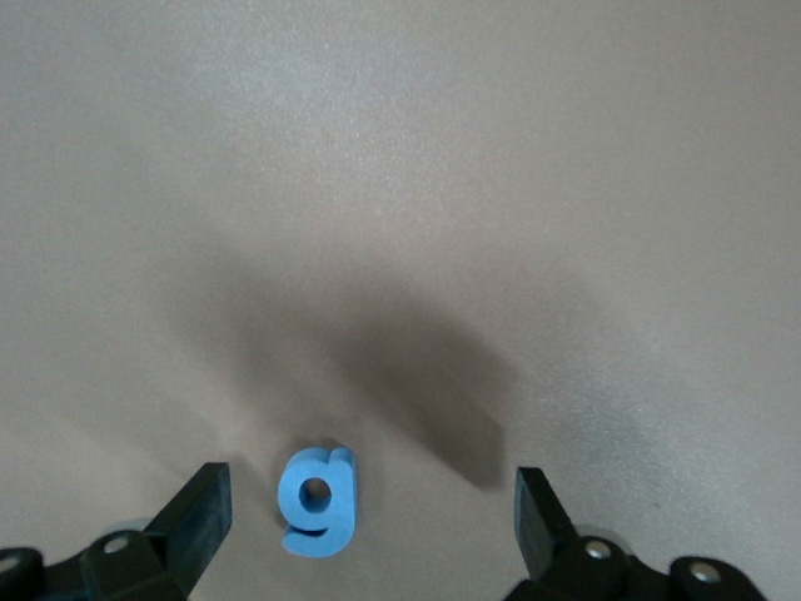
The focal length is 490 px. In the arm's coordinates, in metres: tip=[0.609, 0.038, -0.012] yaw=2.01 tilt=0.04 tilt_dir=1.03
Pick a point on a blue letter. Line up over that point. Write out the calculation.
Blue letter: pixel (321, 526)
Going straight down, the gripper lands at: (374, 489)
Gap right in the image ≈ -0.015 m
Gap up in the image ≈ -0.004 m
Image right, in the arm's axes = (cos(yaw), sin(yaw)) = (cos(2.01), sin(2.01)) = (-0.425, 0.905)
Image up, in the arm's axes = (-sin(yaw), cos(yaw)) = (-0.905, -0.425)
Move = gap right × image right + gap up × image up = -0.015 × (-0.425, 0.905) + (-0.004) × (-0.905, -0.425) = (0.010, -0.012) m
Goal = tip + move = (0.609, 0.038) + (0.010, -0.012) = (0.619, 0.026) m
Distance to move = √(0.010² + (-0.012)²) = 0.016 m
Lined up before the move (within 0.02 m)? 0.016 < 0.02, so yes
